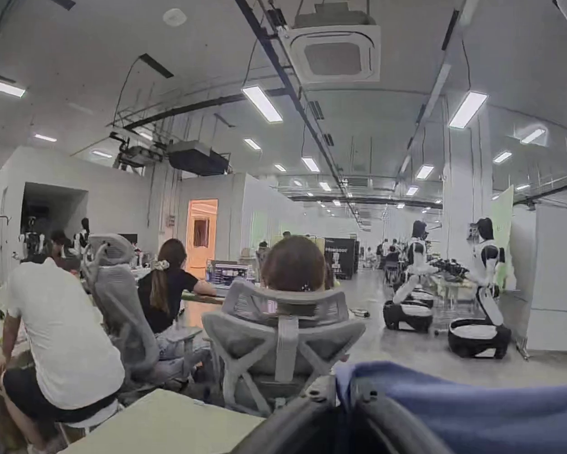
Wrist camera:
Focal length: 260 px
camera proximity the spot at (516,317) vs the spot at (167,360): The spot at (167,360)
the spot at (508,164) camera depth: 4.9 m
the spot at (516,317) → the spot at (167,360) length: 3.5 m
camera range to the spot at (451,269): 2.2 m
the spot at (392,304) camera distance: 3.2 m
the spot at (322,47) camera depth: 2.4 m
